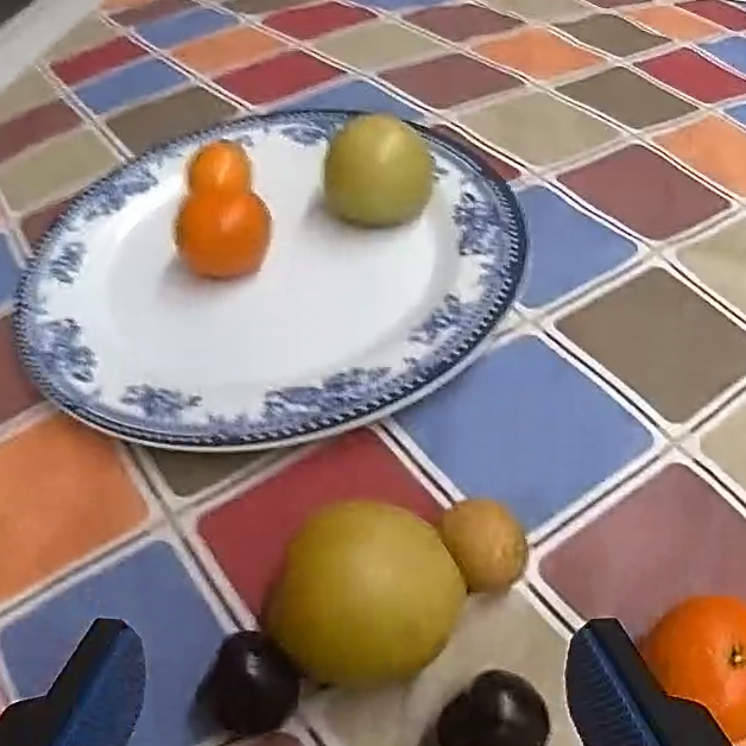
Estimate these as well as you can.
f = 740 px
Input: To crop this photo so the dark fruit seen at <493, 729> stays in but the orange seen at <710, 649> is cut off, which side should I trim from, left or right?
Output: right
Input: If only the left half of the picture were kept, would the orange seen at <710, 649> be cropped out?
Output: yes
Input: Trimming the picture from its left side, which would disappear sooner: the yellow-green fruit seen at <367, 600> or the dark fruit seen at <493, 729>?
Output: the yellow-green fruit
